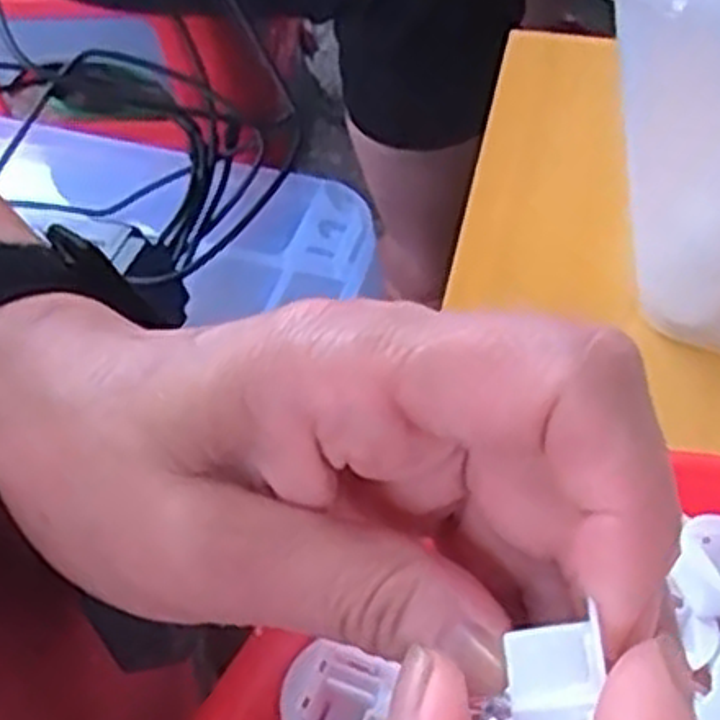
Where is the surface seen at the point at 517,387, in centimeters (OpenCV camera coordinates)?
(2.3, 0.4, 15.0)

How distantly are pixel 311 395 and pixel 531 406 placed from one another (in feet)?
0.116

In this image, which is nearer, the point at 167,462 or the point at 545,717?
the point at 545,717

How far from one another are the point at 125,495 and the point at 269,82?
1.814 feet

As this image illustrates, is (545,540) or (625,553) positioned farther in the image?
(545,540)

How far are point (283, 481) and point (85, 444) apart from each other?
3.5 centimetres

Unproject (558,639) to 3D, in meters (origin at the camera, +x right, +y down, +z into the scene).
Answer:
(0.030, 0.042, 0.154)

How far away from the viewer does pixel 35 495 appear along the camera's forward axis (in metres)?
0.189

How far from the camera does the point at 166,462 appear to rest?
173mm

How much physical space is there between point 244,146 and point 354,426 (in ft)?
1.932

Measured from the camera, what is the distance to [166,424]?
0.173m

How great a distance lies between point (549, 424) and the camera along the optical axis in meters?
0.149

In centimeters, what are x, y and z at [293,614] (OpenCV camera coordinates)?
(-1.1, 4.2, 17.2)

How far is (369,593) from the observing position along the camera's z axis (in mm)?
171

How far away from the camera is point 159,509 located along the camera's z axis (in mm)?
172

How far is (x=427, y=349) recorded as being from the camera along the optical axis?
0.158m

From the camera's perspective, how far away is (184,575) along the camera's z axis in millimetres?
171

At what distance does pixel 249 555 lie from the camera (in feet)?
0.555

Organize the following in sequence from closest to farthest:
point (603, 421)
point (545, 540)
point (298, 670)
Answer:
point (603, 421), point (545, 540), point (298, 670)

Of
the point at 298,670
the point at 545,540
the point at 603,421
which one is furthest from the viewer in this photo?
the point at 298,670

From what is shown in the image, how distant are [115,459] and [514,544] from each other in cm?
6.9

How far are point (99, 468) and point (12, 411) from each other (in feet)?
0.101
